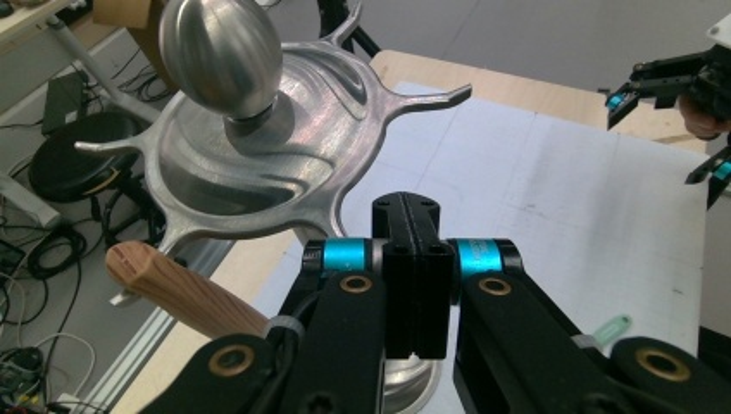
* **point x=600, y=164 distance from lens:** 557 mm.
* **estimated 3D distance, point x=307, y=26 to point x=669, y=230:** 1873 mm.
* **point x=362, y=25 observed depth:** 1857 mm.
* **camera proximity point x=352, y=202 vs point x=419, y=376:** Point x=419, y=376.
